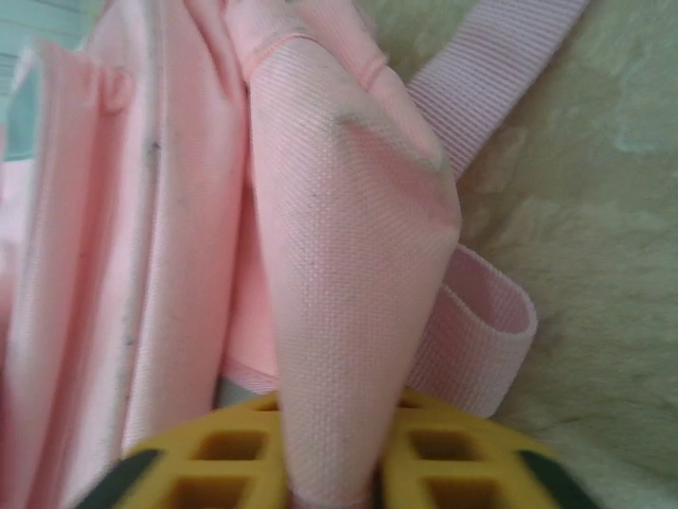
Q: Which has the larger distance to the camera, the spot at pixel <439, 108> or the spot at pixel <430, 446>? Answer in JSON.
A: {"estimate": "spot at pixel <439, 108>"}
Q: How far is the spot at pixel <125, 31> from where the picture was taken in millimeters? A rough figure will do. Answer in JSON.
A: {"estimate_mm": 117}
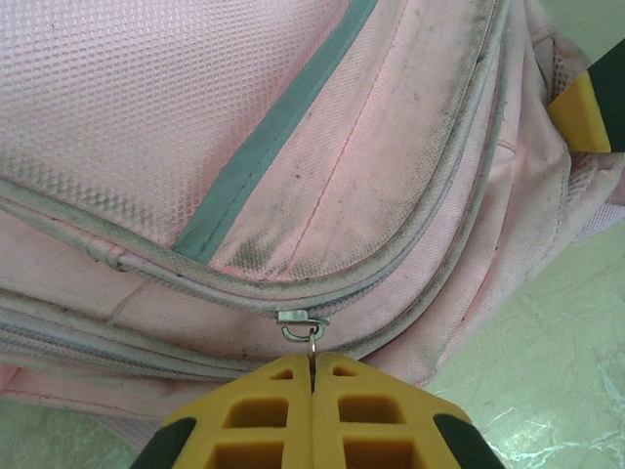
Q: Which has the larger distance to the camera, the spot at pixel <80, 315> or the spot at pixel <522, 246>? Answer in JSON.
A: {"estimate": "spot at pixel <522, 246>"}
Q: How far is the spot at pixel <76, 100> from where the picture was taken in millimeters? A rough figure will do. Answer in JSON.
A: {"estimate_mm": 76}
